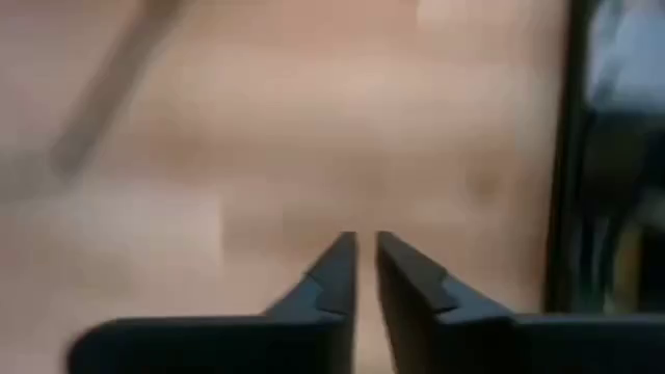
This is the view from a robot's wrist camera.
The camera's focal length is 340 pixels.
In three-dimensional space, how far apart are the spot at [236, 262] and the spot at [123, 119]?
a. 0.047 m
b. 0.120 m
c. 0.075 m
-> b
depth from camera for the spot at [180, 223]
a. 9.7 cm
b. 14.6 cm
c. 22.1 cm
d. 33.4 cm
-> c
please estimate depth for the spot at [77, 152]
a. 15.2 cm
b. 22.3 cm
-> b
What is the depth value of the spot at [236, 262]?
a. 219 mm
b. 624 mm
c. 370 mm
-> a
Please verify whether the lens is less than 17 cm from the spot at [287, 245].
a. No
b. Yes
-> a
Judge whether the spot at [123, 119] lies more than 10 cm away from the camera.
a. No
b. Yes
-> b
